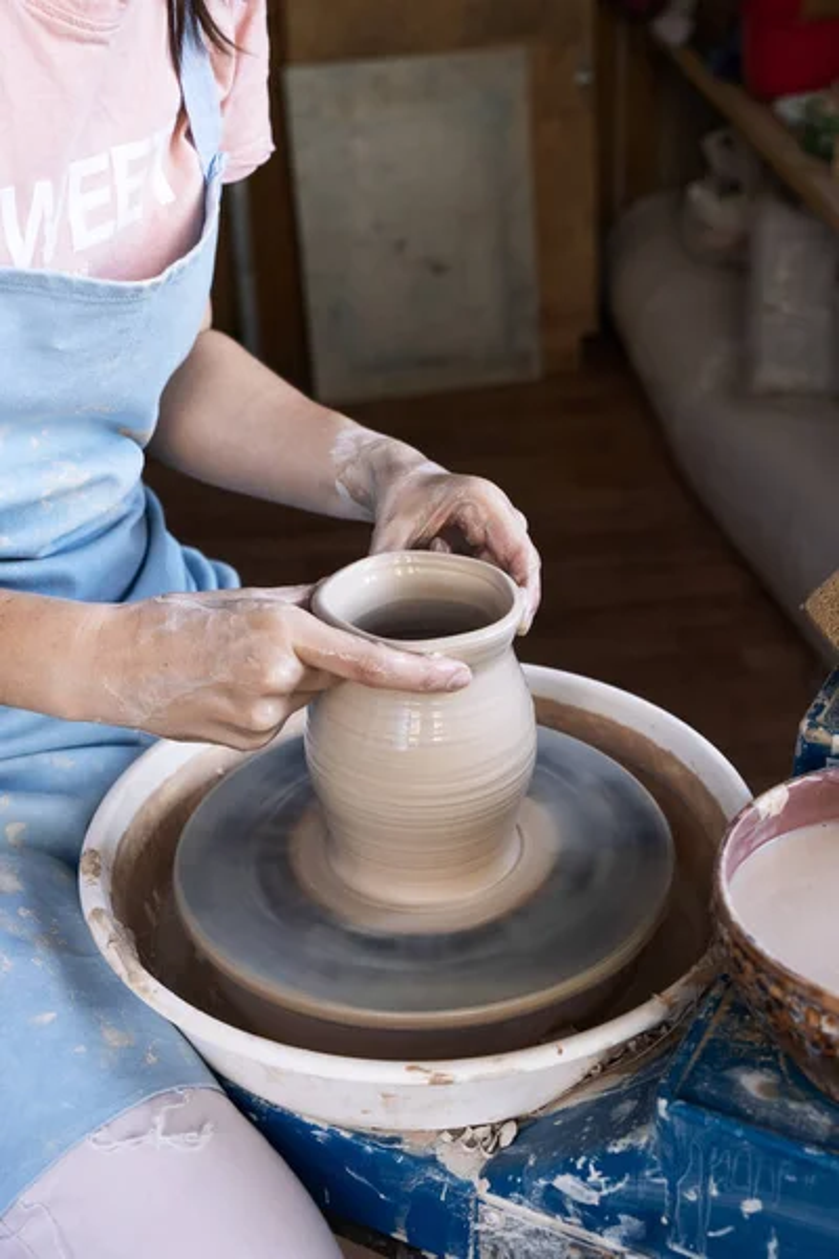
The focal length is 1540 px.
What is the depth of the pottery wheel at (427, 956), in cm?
111.6
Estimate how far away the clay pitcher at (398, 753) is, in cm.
108.9
